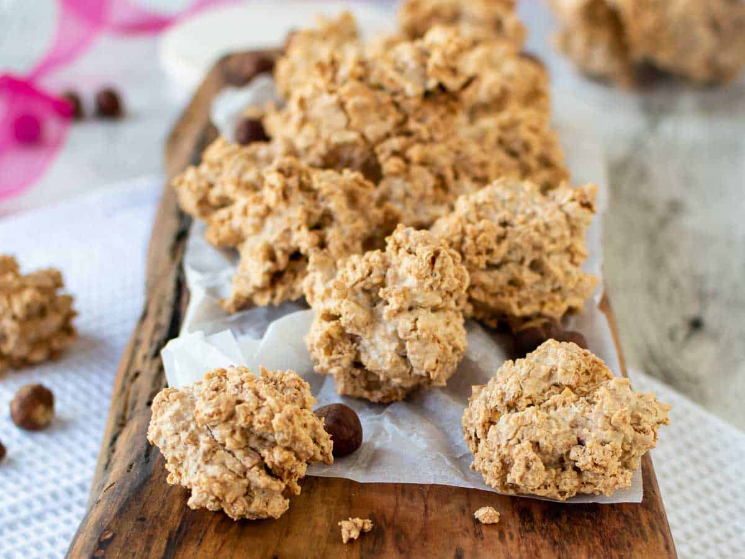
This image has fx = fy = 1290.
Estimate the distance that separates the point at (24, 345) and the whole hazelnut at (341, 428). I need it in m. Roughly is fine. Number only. 0.13
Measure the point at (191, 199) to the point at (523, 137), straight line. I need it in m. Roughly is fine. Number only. 0.11
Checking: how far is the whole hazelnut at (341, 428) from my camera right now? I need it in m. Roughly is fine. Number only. 0.34
